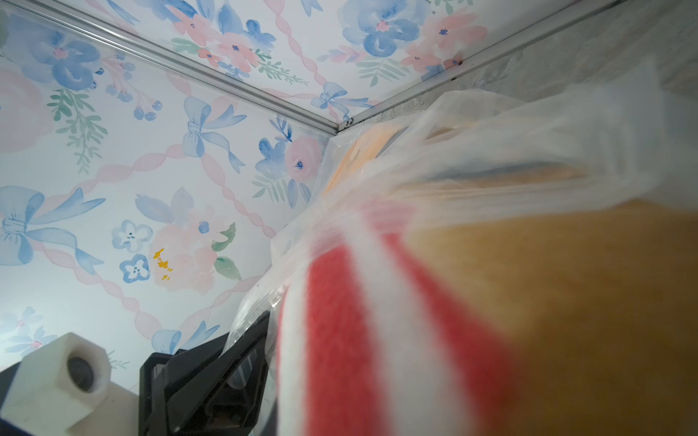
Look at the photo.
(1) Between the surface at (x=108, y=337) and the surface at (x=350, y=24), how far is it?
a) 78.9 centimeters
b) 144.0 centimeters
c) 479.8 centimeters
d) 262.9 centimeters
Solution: a)
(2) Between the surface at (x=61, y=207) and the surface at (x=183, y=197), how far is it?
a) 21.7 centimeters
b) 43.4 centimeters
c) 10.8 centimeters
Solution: a)
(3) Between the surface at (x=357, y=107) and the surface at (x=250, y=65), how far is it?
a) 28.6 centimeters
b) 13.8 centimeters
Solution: a)
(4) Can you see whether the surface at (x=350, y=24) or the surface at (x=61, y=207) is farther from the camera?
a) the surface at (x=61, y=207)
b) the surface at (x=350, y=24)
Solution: a)
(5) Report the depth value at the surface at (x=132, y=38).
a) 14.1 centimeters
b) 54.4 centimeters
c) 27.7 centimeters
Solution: b)
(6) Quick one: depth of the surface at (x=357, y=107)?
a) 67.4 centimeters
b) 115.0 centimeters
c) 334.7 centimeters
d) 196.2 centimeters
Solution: a)
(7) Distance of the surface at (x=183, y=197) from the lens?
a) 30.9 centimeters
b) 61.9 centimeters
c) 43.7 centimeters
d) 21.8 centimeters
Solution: b)
